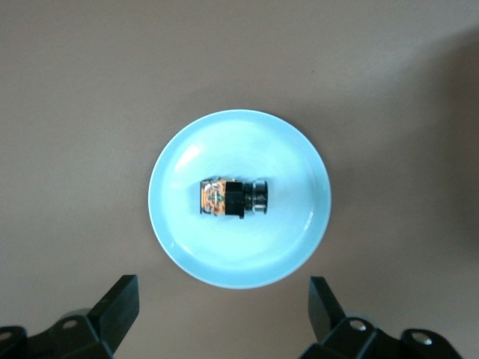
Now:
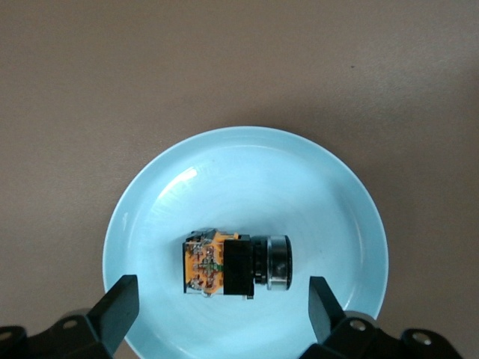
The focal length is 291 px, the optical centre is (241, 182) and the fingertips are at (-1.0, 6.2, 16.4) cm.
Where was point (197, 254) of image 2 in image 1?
[208, 189]
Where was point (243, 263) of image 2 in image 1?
[237, 196]
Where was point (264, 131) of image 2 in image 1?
[252, 113]
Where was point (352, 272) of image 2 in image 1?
[309, 207]
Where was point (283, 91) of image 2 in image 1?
[267, 87]
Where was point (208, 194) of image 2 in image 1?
[216, 154]
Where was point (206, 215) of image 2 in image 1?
[214, 168]
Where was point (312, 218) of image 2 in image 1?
[284, 171]
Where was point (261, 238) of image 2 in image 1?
[249, 182]
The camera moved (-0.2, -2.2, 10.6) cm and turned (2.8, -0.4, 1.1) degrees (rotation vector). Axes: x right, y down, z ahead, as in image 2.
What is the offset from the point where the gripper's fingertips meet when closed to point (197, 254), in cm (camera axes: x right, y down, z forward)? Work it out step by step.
Same point in image 1: (208, 189)
Lens distortion: small
Without the rotation = (208, 189) rotated by (-2.8, 0.4, -1.1) degrees = (210, 204)
Shift in y = 204 - 254 = -50 px
Pixels from centre = 204 - 182 = 22 px
Depth = (focal length × move down - pixels from centre × move ahead) / shift = (291 × (-2.2) - 22 × 10.6) / (-50) = (-640.2 - 233.2) / (-50) = -873.4 / (-50) = 17.5 cm
Right of the camera = (x - centre x) × depth / focal length = (197 - 241) × 17.5 / 291 = -2.6 cm
Down from the camera = (y - centre y) × depth / focal length = (254 - 182) × 17.5 / 291 = 4.3 cm
From the fingertips = (right, down, depth) - fingertips = (-2.6, 4.3, 17.5) - (-1.0, 6.2, 16.4) = (-1.6, -1.9, 1.1) cm
Between the fingers? no
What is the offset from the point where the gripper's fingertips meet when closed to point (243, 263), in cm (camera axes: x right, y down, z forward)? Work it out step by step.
Same point in image 1: (237, 196)
Lens distortion: small
Without the rotation = (237, 196) rotated by (-2.8, 0.4, -1.1) degrees = (239, 210)
Shift in y = 210 - 263 = -53 px
Pixels from centre = 210 - 182 = 28 px
Depth = (focal length × move down - pixels from centre × move ahead) / shift = (291 × (-2.2) - 28 × 10.6) / (-53) = (-640.2 - 296.8) / (-53) = -937 / (-53) = 17.7 cm
Right of the camera = (x - centre x) × depth / focal length = (243 - 241) × 17.7 / 291 = 0.1 cm
Down from the camera = (y - centre y) × depth / focal length = (263 - 182) × 17.7 / 291 = 4.9 cm
From the fingertips = (right, down, depth) - fingertips = (0.1, 4.9, 17.7) - (-1.0, 6.2, 16.4) = (1.1, -1.3, 1.3) cm
Between the fingers? maybe
